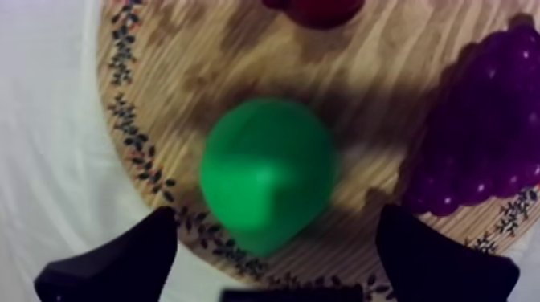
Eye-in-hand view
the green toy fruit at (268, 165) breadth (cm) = 6.4
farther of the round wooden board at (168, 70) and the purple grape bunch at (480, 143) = round wooden board
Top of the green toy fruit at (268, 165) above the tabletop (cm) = 6.4
